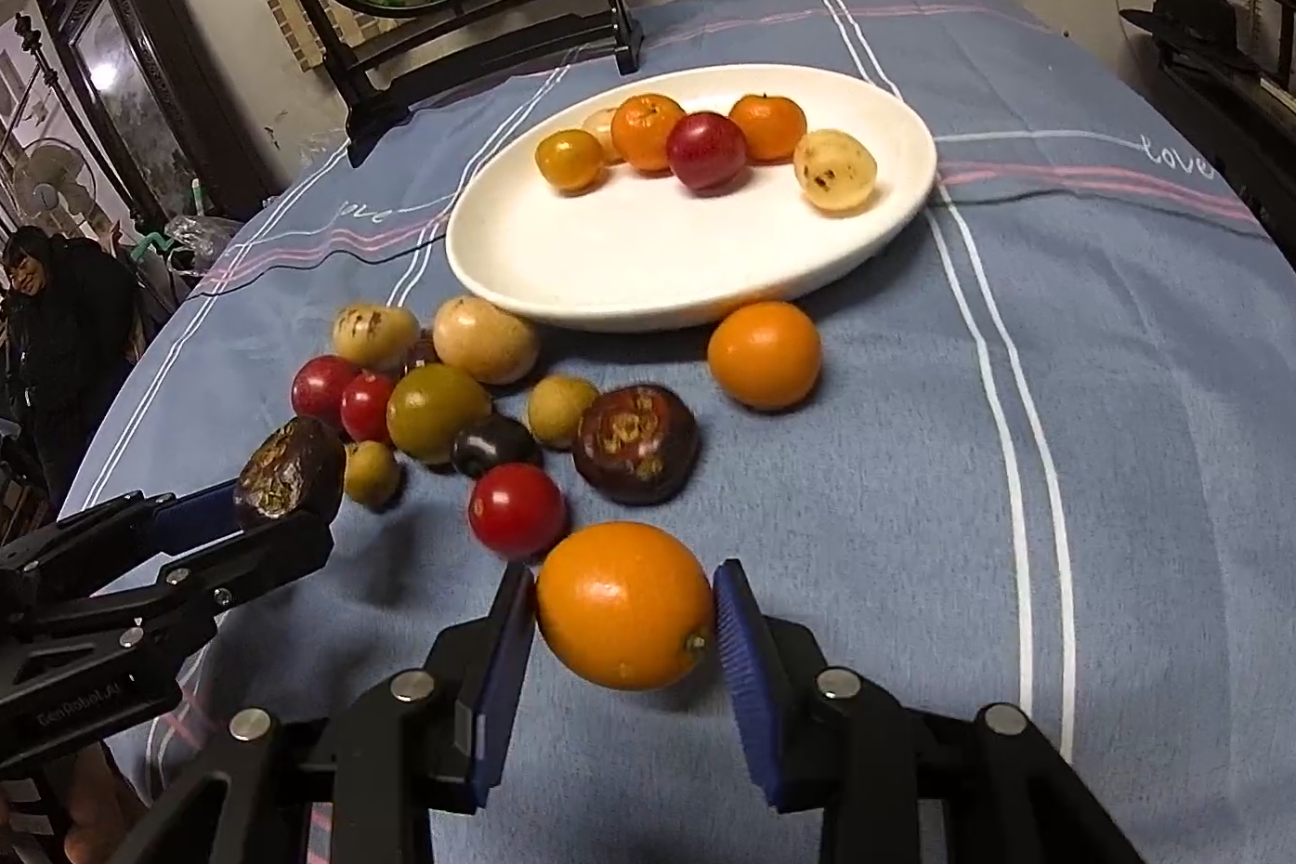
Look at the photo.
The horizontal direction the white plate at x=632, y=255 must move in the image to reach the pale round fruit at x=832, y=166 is right.
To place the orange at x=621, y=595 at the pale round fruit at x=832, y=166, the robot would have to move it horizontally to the right in the image.
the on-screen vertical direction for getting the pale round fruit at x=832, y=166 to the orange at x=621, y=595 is down
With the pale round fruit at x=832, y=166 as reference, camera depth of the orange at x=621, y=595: closer.
